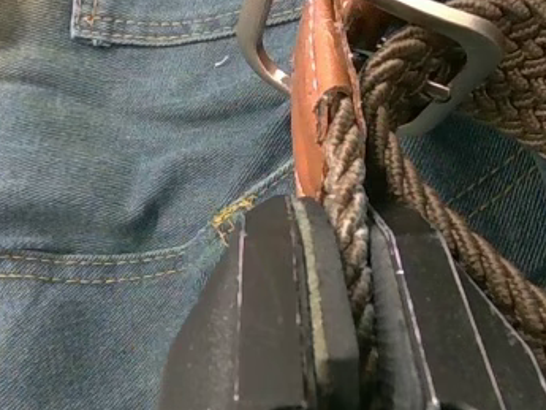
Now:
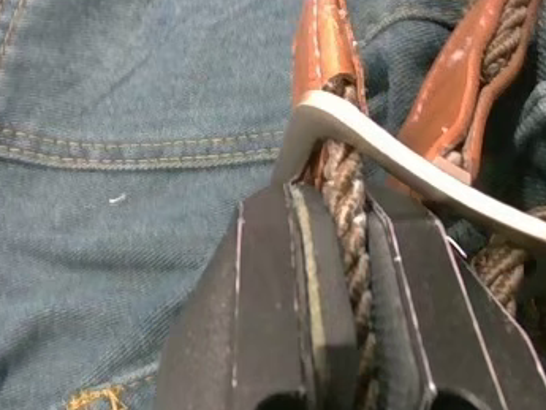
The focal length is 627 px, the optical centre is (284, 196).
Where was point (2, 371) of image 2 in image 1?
[154, 212]
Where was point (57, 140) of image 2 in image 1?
[161, 22]
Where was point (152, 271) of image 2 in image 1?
[263, 113]
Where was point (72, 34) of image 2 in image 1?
out of view
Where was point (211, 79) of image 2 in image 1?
out of view
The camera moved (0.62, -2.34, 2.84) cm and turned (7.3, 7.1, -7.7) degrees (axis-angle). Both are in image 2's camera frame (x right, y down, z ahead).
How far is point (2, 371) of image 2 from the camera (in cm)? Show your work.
Match in image 1: (154, 212)
Lens distortion: small
Without the rotation = (154, 212) rotated by (-7.3, -7.1, 7.7) degrees = (62, 271)
Disparity in y = 271 - 371 = -100 px
Pixels from centre = 271 - 196 = 75 px
Depth = (focal length · move down - pixels from centre · move ahead) / disparity = (627 · (-2.34) - 75 · 2.84) / (-100) = (-1467.18 - 213) / (-100) = -1680.18 / (-100) = 16.8 cm
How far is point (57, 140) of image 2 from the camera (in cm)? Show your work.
Match in image 1: (161, 22)
Lens distortion: small
Without the rotation = (161, 22) rotated by (-7.3, -7.1, 7.7) degrees = (102, 82)
Disparity in y = 82 - 140 = -58 px
Pixels from centre = 82 - 196 = -114 px
Depth = (focal length · move down - pixels from centre · move ahead) / disparity = (627 · (-2.34) - (-114) · 2.84) / (-58) = (-1467.18 - (-323.76)) / (-58) = -1143.42 / (-58) = 19.7 cm
